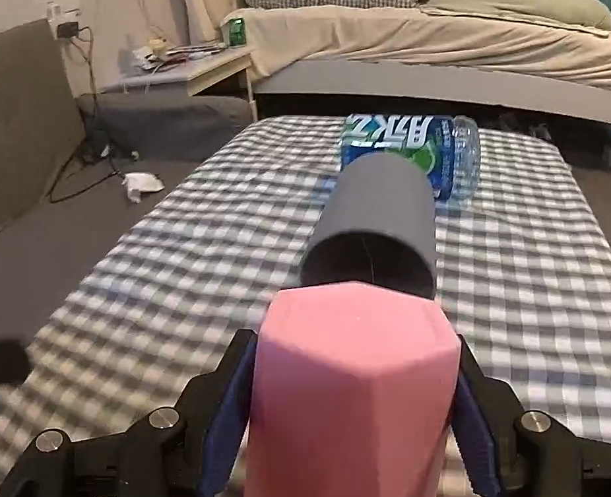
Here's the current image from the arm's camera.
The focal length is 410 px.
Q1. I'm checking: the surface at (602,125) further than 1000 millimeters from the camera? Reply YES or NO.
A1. YES

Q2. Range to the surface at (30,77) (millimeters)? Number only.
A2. 802

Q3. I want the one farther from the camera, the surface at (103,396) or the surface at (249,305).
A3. surface at (249,305)

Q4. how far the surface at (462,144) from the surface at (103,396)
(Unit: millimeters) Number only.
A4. 296

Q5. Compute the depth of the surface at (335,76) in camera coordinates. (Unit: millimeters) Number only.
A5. 1492

